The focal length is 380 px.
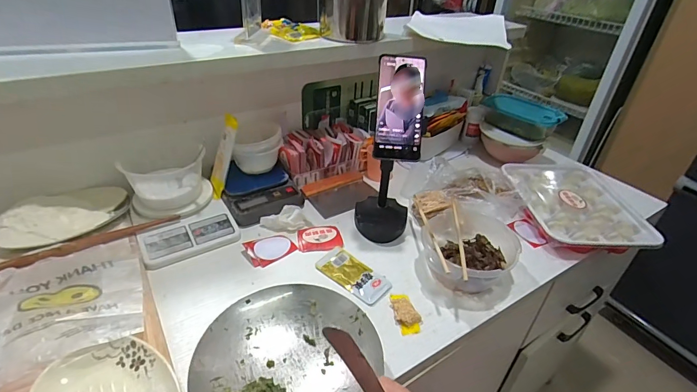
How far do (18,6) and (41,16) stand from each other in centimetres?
2.9

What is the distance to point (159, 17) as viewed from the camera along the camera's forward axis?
0.645 meters

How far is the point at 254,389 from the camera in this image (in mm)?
438

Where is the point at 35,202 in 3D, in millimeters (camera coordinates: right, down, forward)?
(-530, 12, 638)

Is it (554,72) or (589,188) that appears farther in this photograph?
(554,72)

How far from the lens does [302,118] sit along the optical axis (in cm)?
88.9

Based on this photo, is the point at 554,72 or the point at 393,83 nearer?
the point at 393,83

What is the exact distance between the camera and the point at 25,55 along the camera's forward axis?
606 mm

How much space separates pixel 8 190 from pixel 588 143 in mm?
1838

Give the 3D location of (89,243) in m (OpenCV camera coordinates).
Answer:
(-0.425, 0.078, 0.619)

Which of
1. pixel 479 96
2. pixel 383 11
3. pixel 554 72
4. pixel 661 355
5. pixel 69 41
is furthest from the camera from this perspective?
pixel 554 72

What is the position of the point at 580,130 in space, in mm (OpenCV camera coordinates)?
(972, -274, 1576)

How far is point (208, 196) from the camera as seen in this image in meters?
0.727

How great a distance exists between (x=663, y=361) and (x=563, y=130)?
1.003 m

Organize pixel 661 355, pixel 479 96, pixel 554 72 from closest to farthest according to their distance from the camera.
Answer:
pixel 479 96, pixel 661 355, pixel 554 72

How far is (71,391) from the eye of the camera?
0.416 metres

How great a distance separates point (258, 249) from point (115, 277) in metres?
0.213

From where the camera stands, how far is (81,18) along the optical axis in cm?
61.6

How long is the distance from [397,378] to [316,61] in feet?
1.896

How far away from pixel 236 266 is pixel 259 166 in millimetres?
237

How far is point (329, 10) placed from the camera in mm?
746

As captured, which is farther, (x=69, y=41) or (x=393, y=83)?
(x=69, y=41)

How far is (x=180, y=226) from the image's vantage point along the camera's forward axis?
0.671 meters
